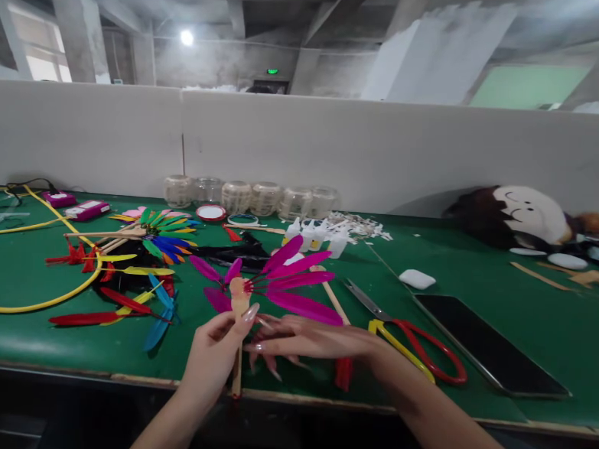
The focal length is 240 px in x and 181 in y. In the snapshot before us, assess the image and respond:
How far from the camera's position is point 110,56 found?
4.543m

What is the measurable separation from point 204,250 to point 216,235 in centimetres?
7.7

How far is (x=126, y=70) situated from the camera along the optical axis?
500.8 centimetres

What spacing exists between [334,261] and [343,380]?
279 mm

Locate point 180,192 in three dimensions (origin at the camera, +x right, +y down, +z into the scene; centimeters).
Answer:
(-33.4, -12.2, 62.8)

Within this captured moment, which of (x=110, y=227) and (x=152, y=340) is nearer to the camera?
(x=152, y=340)

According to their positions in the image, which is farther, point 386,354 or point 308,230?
point 308,230

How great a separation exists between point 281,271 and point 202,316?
17.7cm

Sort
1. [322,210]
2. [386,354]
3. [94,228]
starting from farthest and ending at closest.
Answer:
1. [322,210]
2. [94,228]
3. [386,354]

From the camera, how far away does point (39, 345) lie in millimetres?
223

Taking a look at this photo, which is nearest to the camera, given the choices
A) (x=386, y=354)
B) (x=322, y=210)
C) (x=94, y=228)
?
(x=386, y=354)

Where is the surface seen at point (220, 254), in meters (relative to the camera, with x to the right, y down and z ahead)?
(-0.156, 0.082, 0.474)

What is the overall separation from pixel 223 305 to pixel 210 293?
0.024 meters

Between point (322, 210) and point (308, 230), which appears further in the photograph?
point (322, 210)

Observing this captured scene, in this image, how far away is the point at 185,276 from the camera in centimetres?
39.5

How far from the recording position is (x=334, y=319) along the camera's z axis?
0.217 meters

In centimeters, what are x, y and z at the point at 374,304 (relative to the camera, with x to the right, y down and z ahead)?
(11.2, 16.9, 45.4)

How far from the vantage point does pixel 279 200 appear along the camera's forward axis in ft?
2.225

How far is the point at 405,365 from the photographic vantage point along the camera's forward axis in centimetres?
27.1

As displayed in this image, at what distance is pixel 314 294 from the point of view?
44.9 cm

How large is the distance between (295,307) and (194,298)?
0.659 ft

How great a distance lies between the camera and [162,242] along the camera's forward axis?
450mm

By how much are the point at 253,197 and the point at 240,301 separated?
1.470 feet
